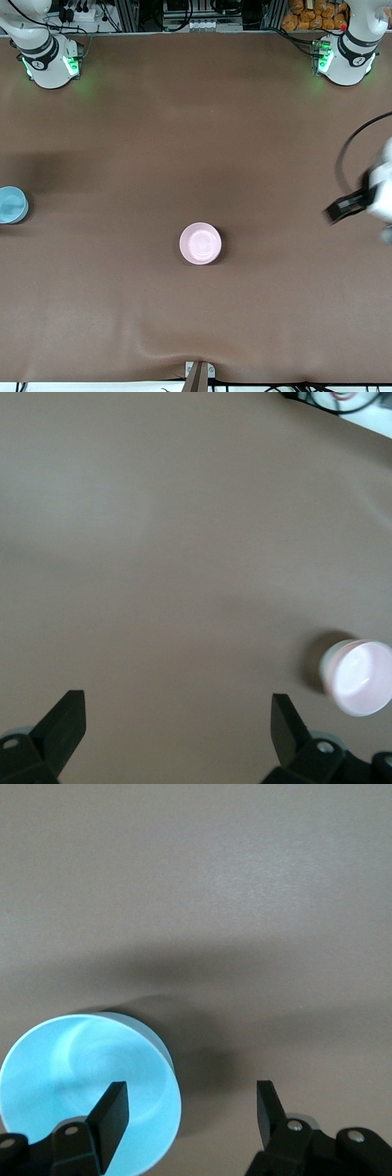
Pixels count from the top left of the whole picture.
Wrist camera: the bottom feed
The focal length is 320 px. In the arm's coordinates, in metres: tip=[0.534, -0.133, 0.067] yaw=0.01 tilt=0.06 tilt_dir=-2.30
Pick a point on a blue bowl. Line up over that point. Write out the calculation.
Blue bowl: pixel (88, 1095)
Going straight down, the gripper lands at: (202, 1042)
Offset right in the image ≈ -0.089 m
Offset up in the image ≈ -0.042 m
Image right, in the arm's axes = (cos(yaw), sin(yaw)) = (cos(0.01), sin(0.01)) = (1.000, 0.010)
Image up, in the arm's axes = (-sin(yaw), cos(yaw)) = (-0.010, 1.000)
Move = offset right × image right + offset up × image up = -0.089 × (1.000, 0.010) + (-0.042) × (-0.010, 1.000) = (-0.089, -0.043) m
Goal = tip + move = (0.534, -0.133) + (-0.089, -0.043) = (0.445, -0.176) m
Length of the move = √((-0.089)² + (-0.043)²) = 0.099 m
Lined up before moving (within 0.02 m)? 0.099 ≥ 0.02, so no
